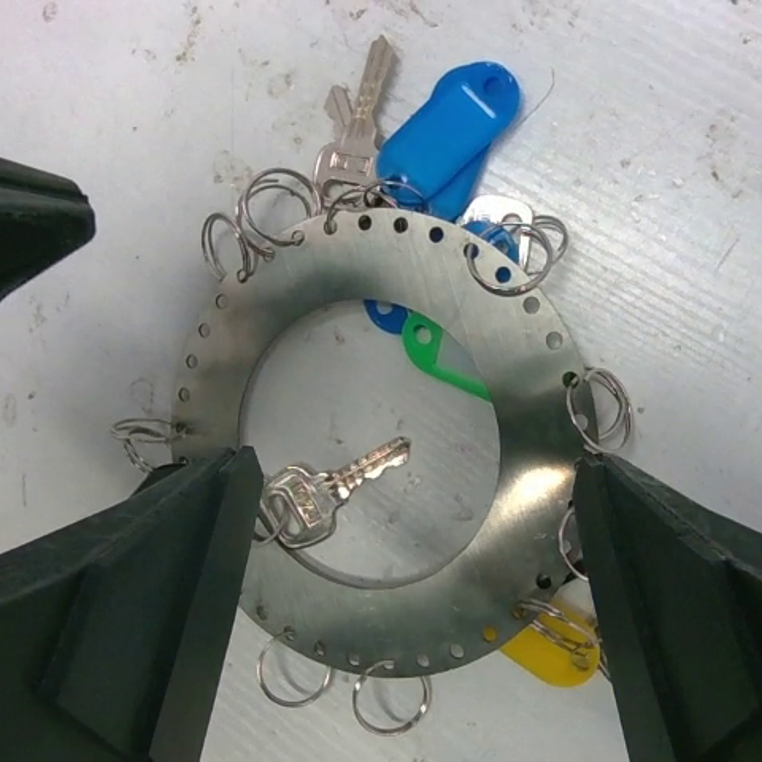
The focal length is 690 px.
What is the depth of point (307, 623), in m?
0.21
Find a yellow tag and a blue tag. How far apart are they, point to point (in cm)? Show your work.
Yellow tag: pixel (561, 662), depth ≈ 19.4 cm
Blue tag: pixel (431, 154), depth ≈ 19.7 cm
Gap in the image plane ≈ 14.9 cm
Depth gap = 19.7 − 19.4 = 0.3 cm
Distance = √(gap in the image plane² + depth gap²) = √(14.9² + 0.3²) = 14.9 cm
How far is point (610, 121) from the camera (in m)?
0.19
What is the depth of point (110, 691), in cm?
8.2
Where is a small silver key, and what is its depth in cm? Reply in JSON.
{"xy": [305, 492], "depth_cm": 21.7}
